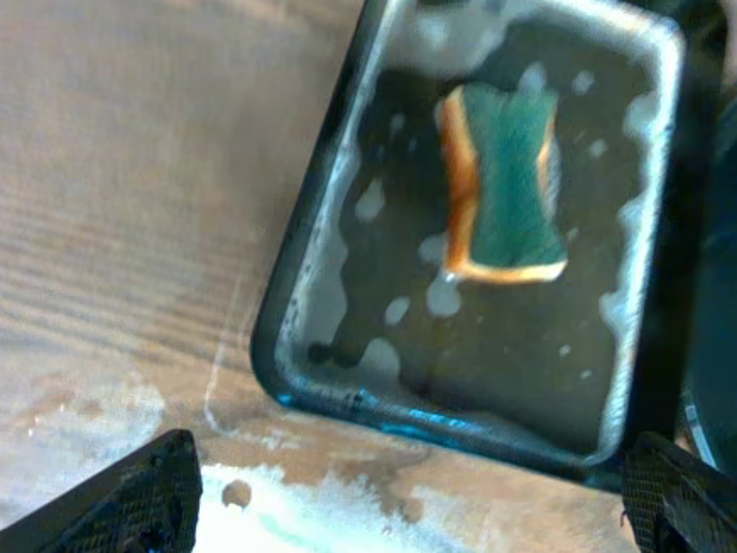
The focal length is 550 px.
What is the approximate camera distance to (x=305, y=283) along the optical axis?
0.260 m

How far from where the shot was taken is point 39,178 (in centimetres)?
26.4

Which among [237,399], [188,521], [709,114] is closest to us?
[188,521]

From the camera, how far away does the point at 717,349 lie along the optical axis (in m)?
0.276

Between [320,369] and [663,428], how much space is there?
0.163m

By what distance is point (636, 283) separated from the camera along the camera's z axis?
0.277 meters

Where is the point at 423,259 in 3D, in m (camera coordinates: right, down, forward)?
(0.028, -0.008, 0.269)

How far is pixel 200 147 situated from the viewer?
10.79 inches

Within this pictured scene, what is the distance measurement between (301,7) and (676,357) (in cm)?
26.1

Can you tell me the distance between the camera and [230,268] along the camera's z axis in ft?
0.869

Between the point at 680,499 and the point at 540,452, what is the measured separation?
0.196 metres

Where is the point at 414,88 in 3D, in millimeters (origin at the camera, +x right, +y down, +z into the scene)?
(25, -99, 286)

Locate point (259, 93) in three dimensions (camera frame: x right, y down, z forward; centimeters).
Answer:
(-5.5, -9.3, 28.2)

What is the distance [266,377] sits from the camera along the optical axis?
0.801 ft

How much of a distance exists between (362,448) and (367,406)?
0.068 ft

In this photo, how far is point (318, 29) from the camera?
292 millimetres

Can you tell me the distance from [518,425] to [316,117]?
0.183m

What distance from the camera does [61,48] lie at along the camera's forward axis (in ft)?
0.906

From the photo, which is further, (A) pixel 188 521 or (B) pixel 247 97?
(B) pixel 247 97

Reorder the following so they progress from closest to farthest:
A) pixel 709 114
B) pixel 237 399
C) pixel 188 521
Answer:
pixel 188 521
pixel 237 399
pixel 709 114

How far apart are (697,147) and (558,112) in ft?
0.246

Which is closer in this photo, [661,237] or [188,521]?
[188,521]
